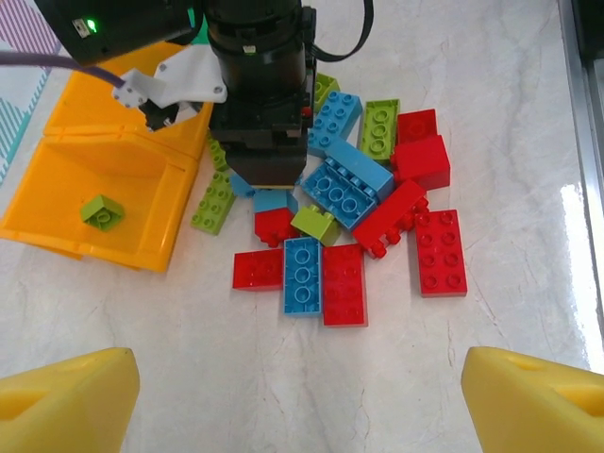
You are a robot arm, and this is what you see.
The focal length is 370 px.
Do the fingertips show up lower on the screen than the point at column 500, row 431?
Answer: No
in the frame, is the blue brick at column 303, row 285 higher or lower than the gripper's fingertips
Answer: Higher
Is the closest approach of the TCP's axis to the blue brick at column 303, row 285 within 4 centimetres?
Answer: No
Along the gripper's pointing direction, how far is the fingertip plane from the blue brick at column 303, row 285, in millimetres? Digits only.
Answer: 183
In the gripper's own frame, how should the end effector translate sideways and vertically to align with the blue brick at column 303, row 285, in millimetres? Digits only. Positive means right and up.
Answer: 5, -103
